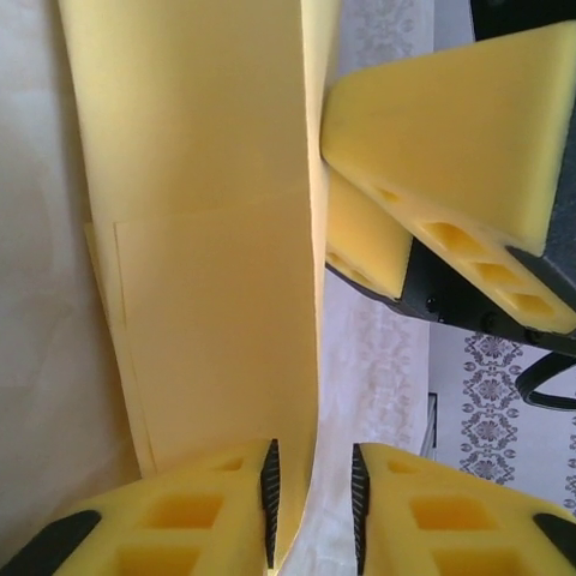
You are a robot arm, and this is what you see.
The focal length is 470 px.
Q: Break down the path from the hand to the paper at [201, 240] into its three gripper-frame parts. Answer in mm. A rough figure will do. Answer in a sentence.
A: The end effector reaches the paper at [201, 240] with its fingertips after moving 19 millimetres left, 46 millimetres up and 2 millimetres forward.
